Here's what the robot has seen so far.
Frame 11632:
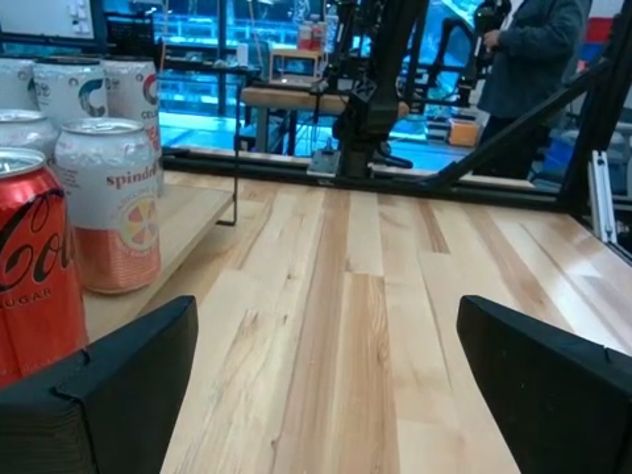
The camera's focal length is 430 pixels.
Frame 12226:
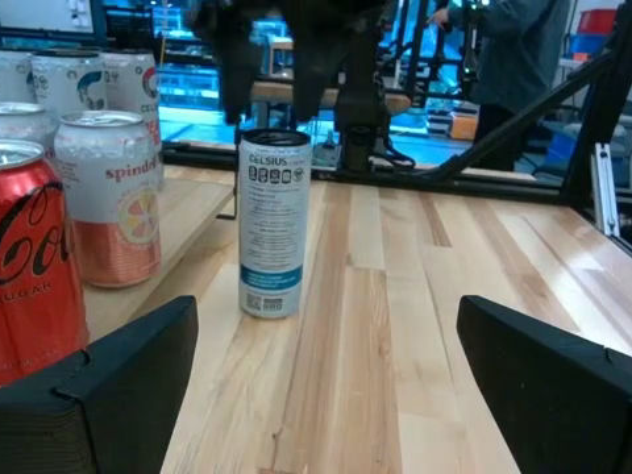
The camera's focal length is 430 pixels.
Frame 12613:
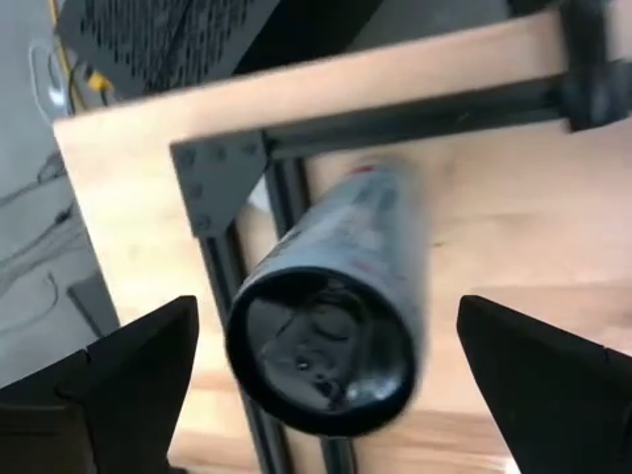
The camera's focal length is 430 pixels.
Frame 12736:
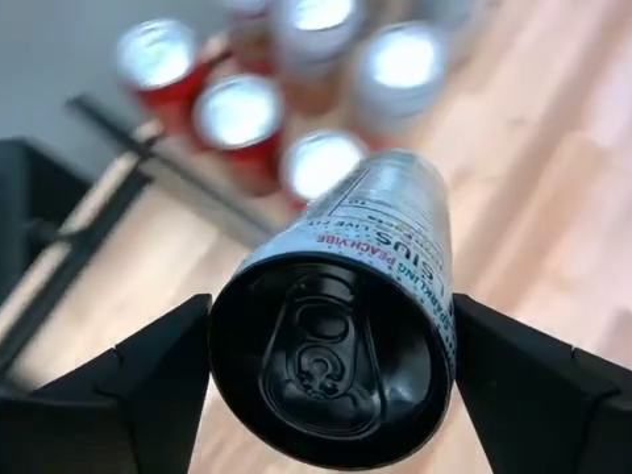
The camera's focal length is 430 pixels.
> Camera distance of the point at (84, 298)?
About 0.433m.
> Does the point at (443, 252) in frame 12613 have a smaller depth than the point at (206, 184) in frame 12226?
Yep.
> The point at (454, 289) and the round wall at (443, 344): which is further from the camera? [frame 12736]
The point at (454, 289).
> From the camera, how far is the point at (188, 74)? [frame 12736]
About 0.314m.
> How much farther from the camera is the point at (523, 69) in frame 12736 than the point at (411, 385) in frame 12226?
0.183m.
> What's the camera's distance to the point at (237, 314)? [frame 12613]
About 0.117m.
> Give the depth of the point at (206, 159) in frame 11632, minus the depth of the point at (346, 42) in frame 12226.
0.493m.
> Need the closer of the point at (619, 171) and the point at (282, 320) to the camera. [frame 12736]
The point at (282, 320).
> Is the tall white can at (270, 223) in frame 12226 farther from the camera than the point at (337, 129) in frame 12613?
Yep.
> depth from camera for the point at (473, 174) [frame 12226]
About 0.809m.
